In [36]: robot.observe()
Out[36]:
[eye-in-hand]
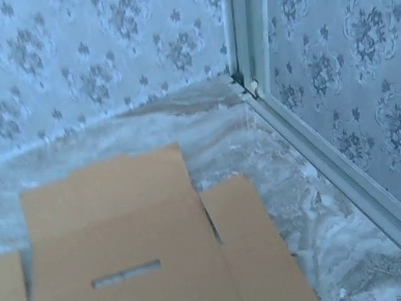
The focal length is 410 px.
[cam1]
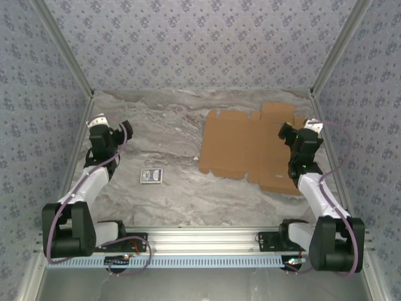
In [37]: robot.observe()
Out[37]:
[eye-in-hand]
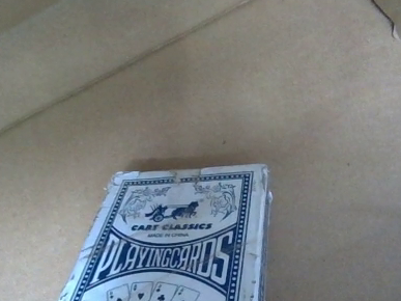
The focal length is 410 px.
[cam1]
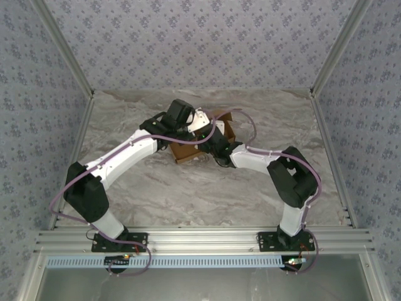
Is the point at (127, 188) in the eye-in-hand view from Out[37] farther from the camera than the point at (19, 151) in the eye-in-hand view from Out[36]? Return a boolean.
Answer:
False
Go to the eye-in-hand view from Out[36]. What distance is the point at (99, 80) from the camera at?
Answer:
~498 millimetres.
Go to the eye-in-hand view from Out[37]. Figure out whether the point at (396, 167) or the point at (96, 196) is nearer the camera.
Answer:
The point at (396, 167).
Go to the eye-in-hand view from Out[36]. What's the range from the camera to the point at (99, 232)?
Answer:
~361 millimetres.
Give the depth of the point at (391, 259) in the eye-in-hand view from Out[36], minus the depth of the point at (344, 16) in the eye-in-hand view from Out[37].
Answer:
97 millimetres.
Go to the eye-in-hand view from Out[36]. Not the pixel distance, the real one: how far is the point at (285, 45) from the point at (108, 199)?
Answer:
~268 millimetres.
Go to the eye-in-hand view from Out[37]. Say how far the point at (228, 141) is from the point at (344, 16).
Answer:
~84 millimetres.
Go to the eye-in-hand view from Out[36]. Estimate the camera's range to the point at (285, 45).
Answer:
~482 millimetres.
